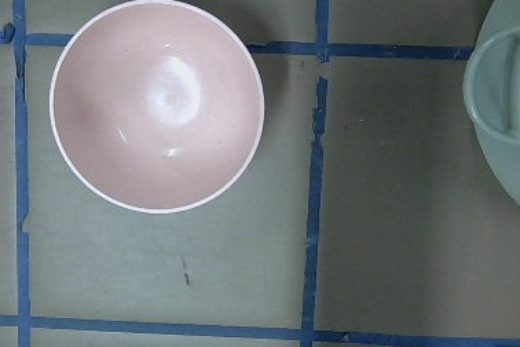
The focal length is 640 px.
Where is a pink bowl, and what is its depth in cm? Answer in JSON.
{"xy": [157, 108], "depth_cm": 50.2}
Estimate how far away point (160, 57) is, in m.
0.496
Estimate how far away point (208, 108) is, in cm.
49.9
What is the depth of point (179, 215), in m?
0.521
